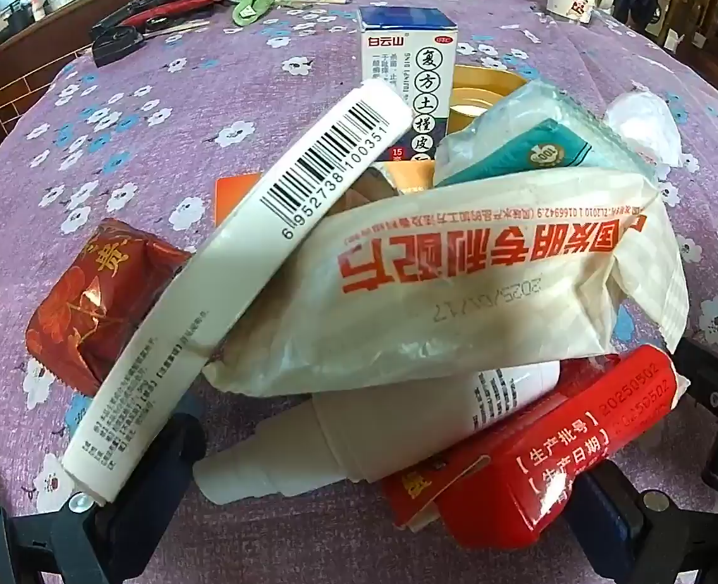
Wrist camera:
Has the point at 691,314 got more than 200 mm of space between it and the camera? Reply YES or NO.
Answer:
NO
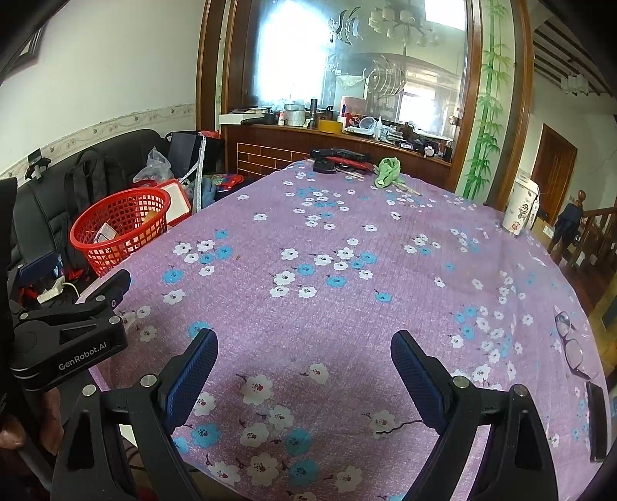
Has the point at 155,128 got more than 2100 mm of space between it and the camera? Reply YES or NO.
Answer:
NO
